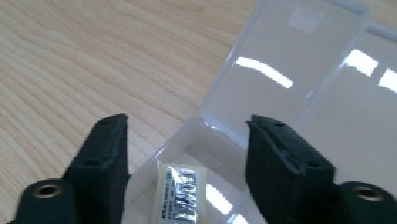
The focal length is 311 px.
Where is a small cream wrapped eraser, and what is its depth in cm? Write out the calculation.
Pixel: (179, 201)
Edge pixels: (155, 202), (205, 202)
Size in pixels = 205 - 155 = 50 px
Real size ≈ 2.3 cm
Distance from the camera = focal length × real size / size in pixels = 311 × 2.3 / 50 = 14.3 cm
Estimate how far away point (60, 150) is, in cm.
16.8
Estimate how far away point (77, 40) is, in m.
0.225
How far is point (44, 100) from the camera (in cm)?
19.0
